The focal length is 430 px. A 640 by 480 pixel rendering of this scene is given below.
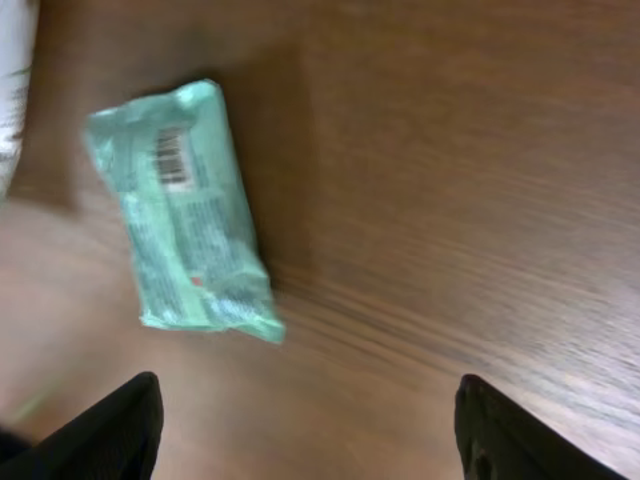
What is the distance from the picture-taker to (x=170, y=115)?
175 mm

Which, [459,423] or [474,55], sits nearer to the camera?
[459,423]

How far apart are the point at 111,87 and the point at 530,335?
0.23 meters

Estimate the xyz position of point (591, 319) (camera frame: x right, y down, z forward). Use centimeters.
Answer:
(10.9, 3.2, 17.6)

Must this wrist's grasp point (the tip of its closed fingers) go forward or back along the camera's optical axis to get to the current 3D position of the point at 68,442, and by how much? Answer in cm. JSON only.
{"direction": "back", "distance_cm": 3.2}

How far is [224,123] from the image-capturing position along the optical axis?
17.8 cm

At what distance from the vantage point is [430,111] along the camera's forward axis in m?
0.16

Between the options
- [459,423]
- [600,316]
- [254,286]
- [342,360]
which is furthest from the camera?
[342,360]

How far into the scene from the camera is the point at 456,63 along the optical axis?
153mm

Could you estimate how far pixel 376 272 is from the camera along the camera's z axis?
0.665ft

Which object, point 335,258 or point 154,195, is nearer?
point 154,195

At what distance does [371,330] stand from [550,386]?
0.272ft

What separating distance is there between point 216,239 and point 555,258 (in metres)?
0.14

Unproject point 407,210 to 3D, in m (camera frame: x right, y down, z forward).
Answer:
(0.037, -0.013, 0.184)

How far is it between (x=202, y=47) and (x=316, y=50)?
5.3 centimetres

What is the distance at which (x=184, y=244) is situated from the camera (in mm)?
187

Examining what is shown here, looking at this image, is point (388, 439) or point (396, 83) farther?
point (388, 439)

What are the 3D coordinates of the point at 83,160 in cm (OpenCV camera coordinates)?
(-13.5, -4.5, 24.0)

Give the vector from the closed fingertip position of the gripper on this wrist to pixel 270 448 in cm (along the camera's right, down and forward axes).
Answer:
(-3.1, 10.9, 20.1)

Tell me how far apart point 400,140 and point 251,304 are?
103 mm

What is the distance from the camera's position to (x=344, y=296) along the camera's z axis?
21.6 cm

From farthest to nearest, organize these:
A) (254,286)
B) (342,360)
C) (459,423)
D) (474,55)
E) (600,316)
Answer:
(342,360) → (254,286) → (600,316) → (474,55) → (459,423)

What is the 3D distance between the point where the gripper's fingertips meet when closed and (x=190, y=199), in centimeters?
11.0

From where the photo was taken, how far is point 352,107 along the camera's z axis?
6.79 inches

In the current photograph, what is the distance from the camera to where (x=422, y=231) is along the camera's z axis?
18.6cm

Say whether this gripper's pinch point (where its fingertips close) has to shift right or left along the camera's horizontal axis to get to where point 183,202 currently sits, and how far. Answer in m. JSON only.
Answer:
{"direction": "left", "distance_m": 0.053}

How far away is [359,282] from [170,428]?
8.83 inches
